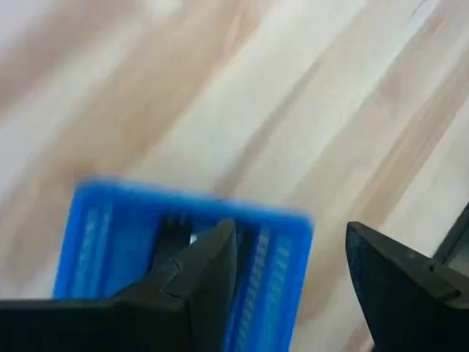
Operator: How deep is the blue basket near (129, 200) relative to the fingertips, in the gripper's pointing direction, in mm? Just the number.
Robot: 44
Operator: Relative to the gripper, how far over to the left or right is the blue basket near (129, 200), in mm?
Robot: 76 left
